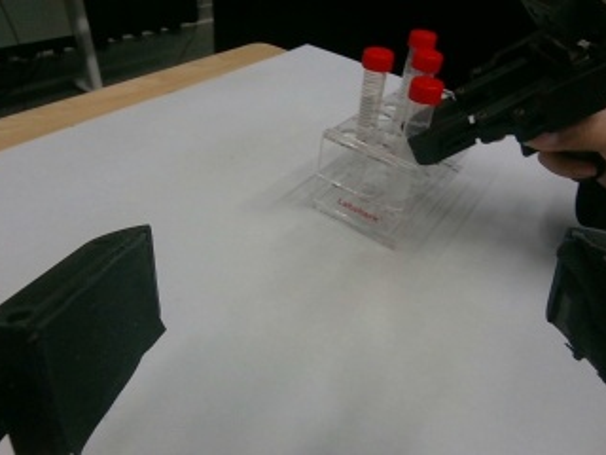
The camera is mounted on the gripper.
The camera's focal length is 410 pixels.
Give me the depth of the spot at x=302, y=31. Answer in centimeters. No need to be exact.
127 centimeters
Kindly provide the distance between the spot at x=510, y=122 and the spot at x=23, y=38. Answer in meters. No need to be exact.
1.79 meters
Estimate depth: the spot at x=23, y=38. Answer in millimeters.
1494 millimeters
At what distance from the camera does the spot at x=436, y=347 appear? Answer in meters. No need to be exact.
0.26 meters
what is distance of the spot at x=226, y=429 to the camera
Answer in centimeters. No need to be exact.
21 centimeters
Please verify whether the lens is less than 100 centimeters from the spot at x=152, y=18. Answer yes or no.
No
